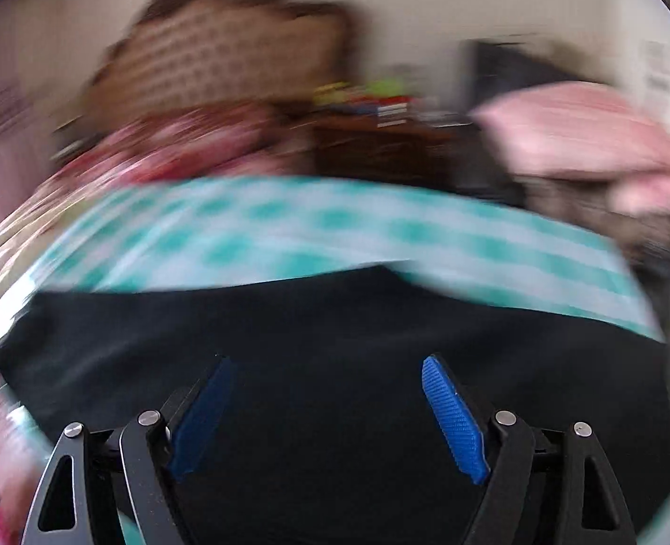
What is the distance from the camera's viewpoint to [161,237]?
1.401 ft

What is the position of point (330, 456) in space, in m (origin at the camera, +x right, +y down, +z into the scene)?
(-0.003, 0.123, 0.168)

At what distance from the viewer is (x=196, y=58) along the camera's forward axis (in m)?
1.233

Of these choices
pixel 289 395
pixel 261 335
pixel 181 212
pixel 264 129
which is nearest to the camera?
pixel 289 395

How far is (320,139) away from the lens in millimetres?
1040

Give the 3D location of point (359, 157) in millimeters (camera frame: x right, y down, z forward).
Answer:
(92, -437, 1044)

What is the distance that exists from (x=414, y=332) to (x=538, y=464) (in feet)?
0.605

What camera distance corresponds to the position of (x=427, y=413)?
182 millimetres

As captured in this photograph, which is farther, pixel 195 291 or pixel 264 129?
pixel 264 129

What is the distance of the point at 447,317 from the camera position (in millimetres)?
241

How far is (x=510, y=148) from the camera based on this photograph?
1.988ft

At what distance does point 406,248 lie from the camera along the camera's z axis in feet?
1.199

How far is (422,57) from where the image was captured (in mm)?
1061

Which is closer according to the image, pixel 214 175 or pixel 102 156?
pixel 214 175

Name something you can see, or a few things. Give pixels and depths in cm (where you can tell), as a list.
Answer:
- pink pillow (583,131)
- pants (328,329): 25.0 cm

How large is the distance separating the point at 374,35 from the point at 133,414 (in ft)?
5.155

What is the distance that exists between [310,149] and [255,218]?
756 mm

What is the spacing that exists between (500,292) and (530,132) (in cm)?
51.6
